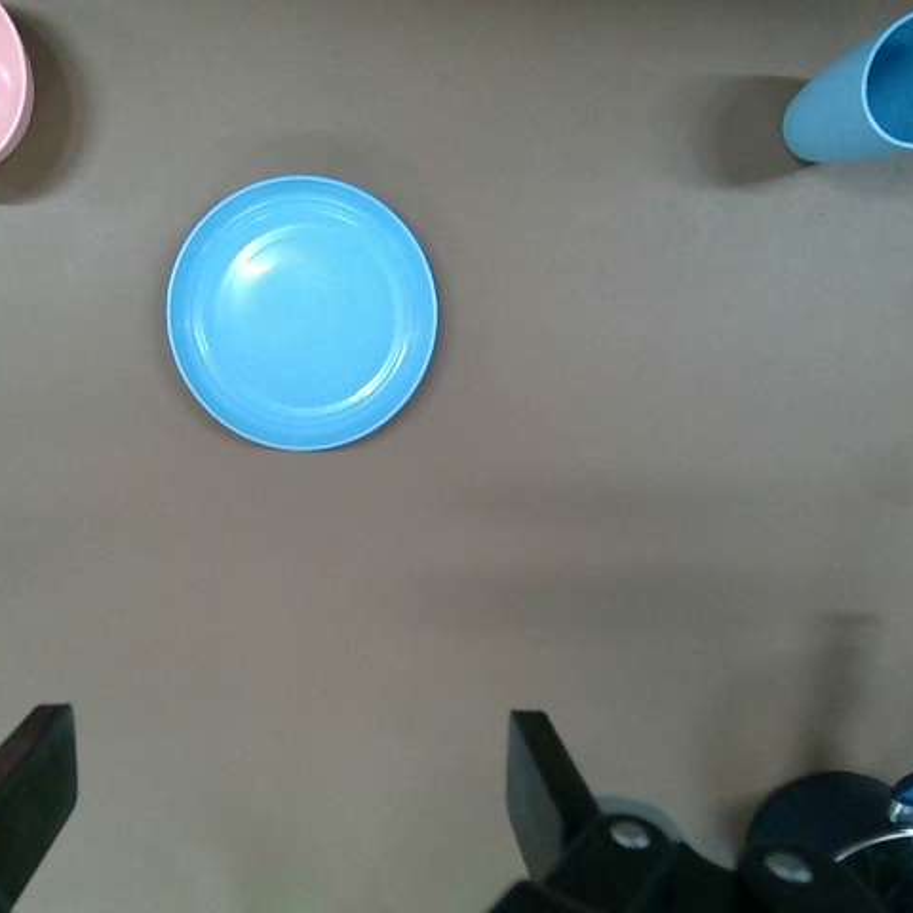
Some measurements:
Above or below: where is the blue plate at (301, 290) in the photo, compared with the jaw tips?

above

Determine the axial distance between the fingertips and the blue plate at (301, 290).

41.5 centimeters

